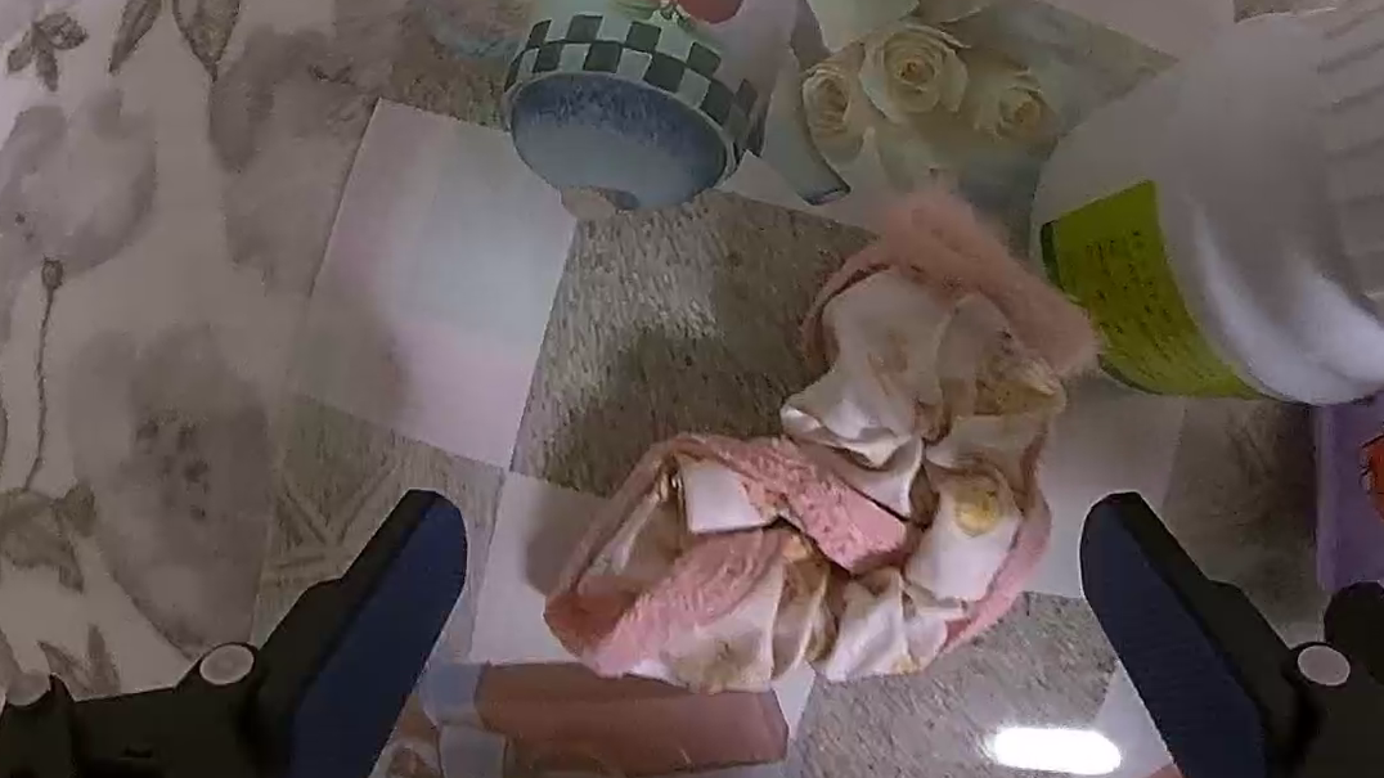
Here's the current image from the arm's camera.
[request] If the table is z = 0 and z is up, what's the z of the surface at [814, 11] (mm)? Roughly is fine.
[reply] 0
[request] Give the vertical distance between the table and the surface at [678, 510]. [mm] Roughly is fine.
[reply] 21
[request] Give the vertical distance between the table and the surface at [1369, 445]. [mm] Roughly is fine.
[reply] 21
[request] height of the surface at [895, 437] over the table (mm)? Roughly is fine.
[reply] 29
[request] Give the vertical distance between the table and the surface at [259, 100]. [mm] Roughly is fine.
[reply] 0
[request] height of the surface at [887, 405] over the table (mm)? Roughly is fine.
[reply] 29
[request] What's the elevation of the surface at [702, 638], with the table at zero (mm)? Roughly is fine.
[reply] 24
